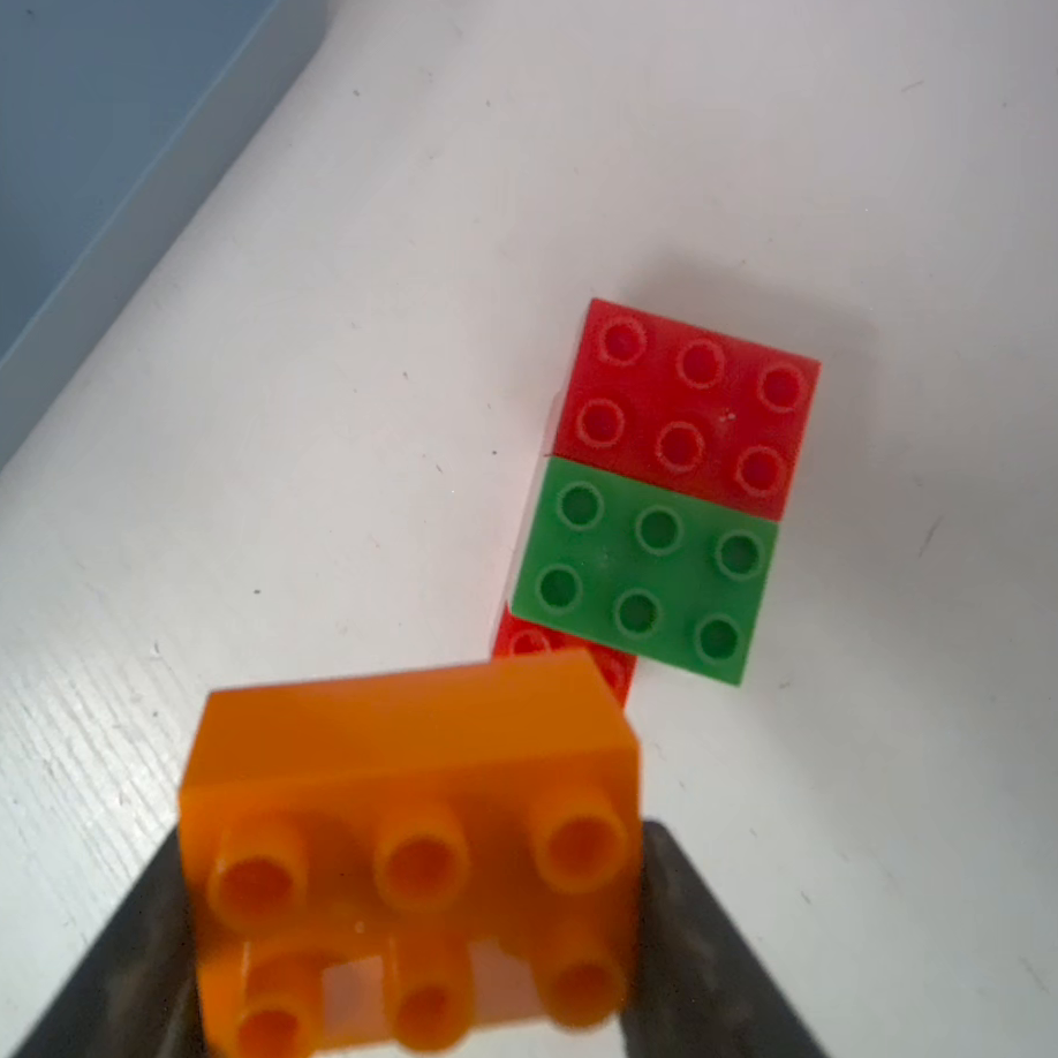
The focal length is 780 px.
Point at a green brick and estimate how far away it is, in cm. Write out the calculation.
Location: (648, 565)
Edge pixels: (530, 536), (758, 604)
Apparent size = √((758 − 530)² + (604 − 536)²) = 238 px
Real size ≈ 4.7 cm
Distance from the camera = focal length × real size ÷ apparent size = 780 × 4.7 ÷ 238 = 15.4 cm
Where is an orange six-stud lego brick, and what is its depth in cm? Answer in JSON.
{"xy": [408, 811], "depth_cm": 7.1}
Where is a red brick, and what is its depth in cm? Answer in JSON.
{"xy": [692, 400], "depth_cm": 16.3}
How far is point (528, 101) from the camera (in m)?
0.20
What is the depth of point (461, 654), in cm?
19.5
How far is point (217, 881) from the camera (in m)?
0.07
